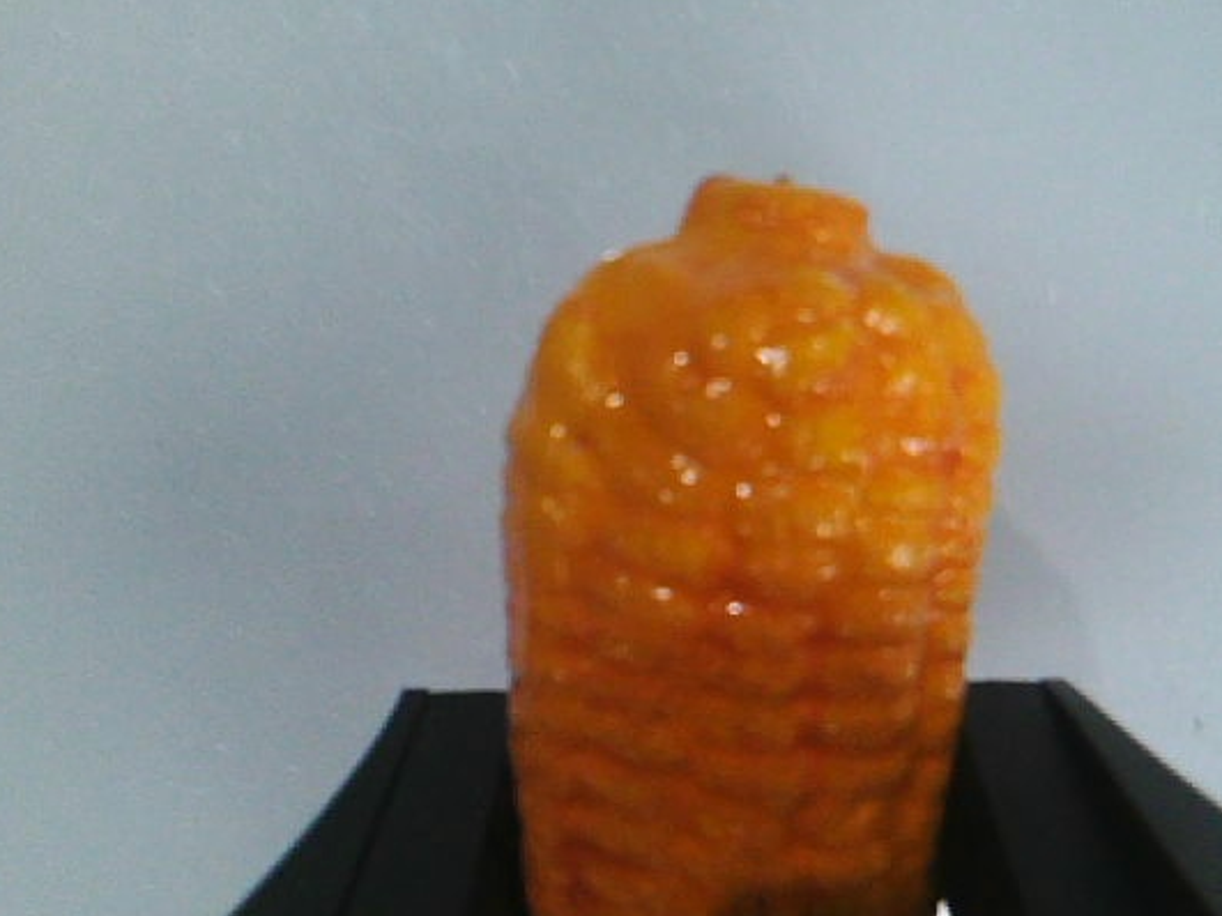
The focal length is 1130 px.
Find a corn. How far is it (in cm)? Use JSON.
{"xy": [753, 429], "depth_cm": 8.6}
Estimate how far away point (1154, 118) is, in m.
0.17
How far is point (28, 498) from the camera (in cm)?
17.6
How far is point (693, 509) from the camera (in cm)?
8.7
